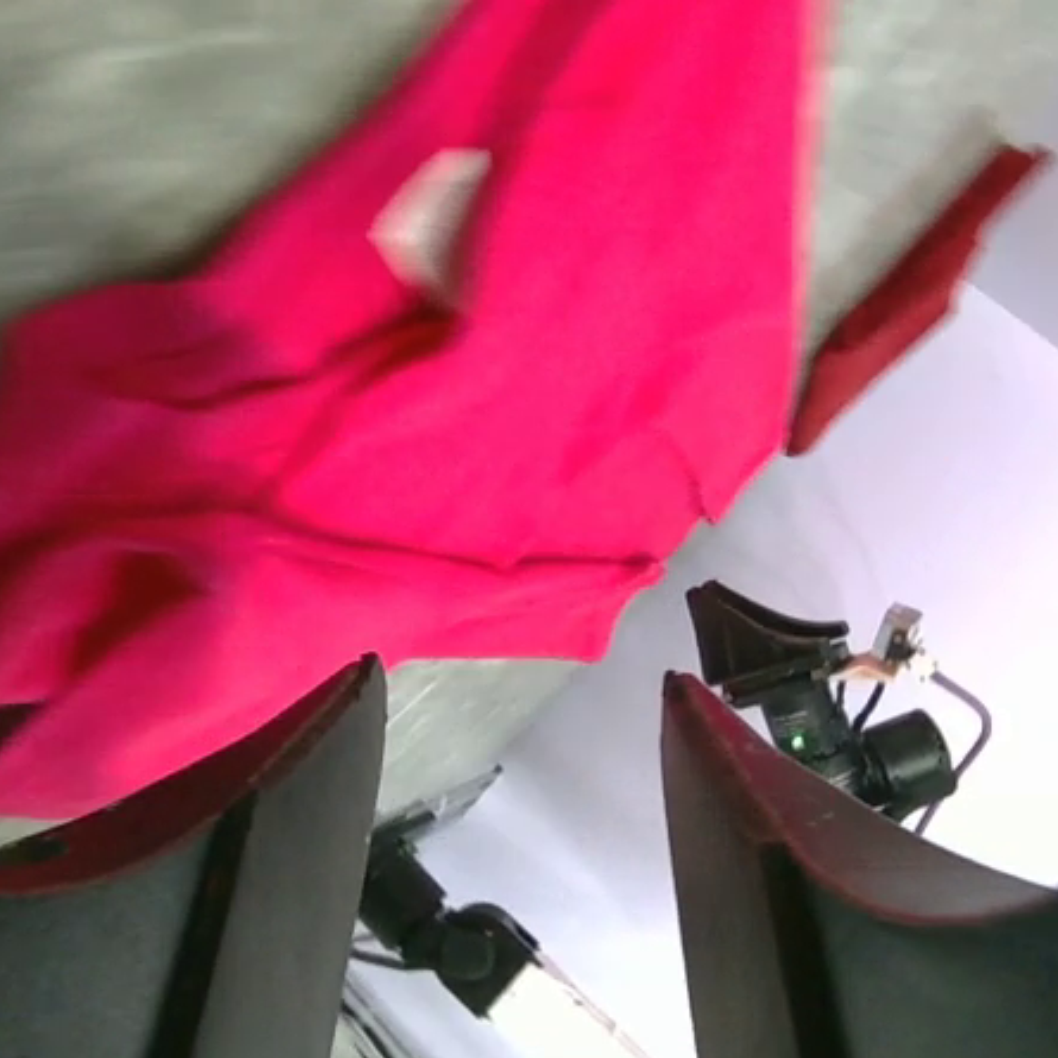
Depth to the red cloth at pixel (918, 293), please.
Roughly 62.4 cm
